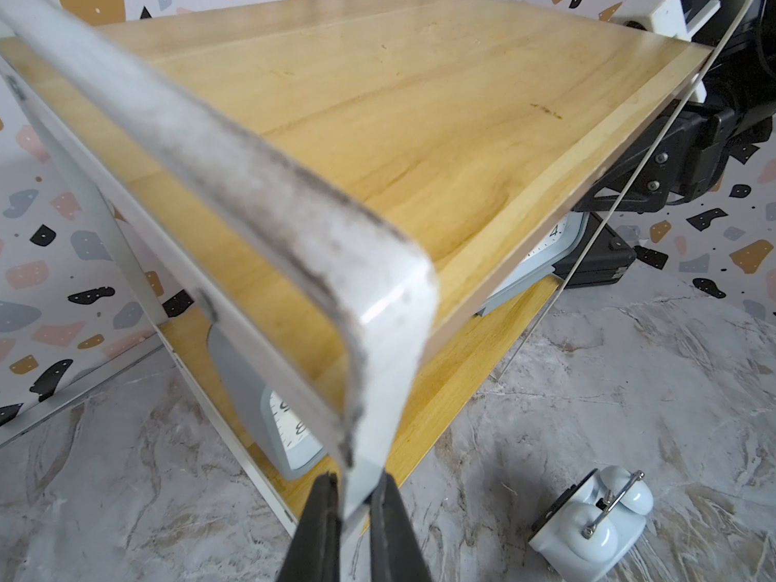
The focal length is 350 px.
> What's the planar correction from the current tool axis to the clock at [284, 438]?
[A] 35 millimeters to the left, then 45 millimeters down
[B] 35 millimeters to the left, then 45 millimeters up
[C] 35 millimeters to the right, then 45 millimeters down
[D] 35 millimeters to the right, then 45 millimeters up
A
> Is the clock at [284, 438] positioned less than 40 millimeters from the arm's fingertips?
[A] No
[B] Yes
A
